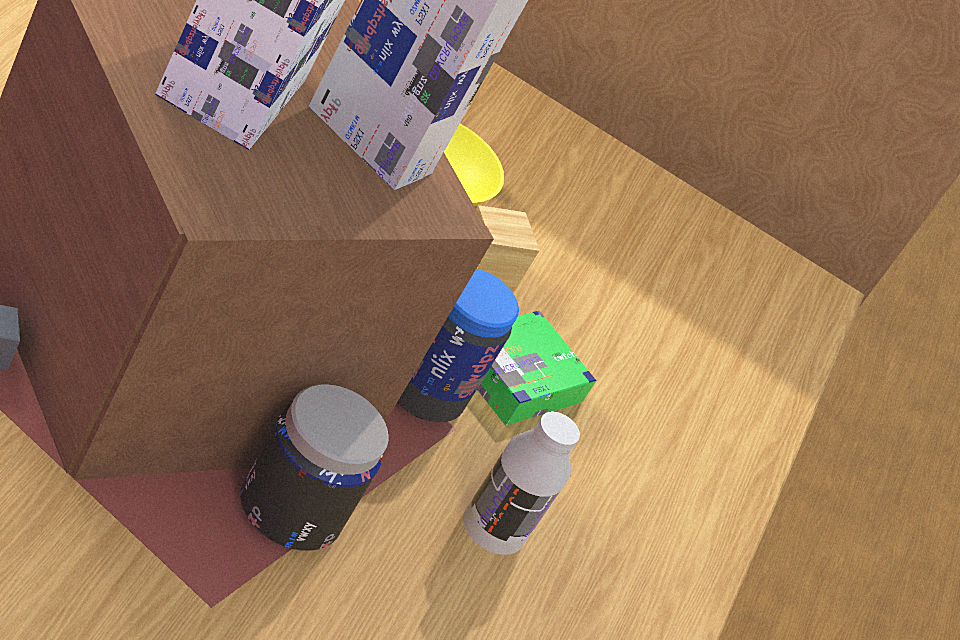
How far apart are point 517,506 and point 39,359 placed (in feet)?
1.134

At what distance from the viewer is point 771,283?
2.047 m

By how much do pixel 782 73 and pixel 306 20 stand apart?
0.753 metres

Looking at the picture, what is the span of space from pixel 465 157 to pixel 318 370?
1.450ft

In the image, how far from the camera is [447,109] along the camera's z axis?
1.490 meters

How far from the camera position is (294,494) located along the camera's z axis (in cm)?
154.2

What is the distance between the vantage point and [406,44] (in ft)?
4.850

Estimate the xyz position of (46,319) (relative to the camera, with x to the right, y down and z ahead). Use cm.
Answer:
(-29.2, 0.0, 156.4)

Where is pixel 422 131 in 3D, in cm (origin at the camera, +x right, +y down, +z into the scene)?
(-3.7, -12.1, 149.3)

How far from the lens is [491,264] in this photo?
1.860 metres

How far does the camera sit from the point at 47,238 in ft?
5.115

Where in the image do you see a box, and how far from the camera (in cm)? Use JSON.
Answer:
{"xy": [534, 373], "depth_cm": 177.8}

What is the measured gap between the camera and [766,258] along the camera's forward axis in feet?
6.793

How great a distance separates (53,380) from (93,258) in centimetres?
10.4

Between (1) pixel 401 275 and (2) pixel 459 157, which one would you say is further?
(2) pixel 459 157

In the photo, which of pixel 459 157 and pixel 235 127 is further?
pixel 459 157

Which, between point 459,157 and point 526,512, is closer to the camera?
point 526,512

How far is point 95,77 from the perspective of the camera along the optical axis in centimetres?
149.3
